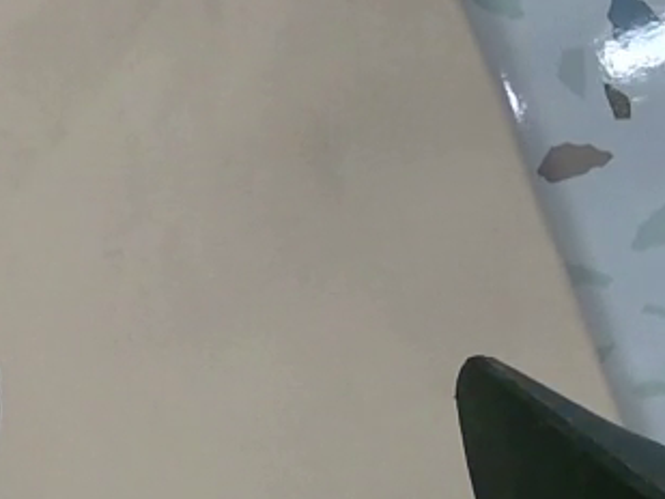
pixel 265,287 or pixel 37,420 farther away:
Pixel 37,420
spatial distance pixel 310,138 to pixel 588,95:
8.5 centimeters
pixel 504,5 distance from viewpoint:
25.4 centimeters
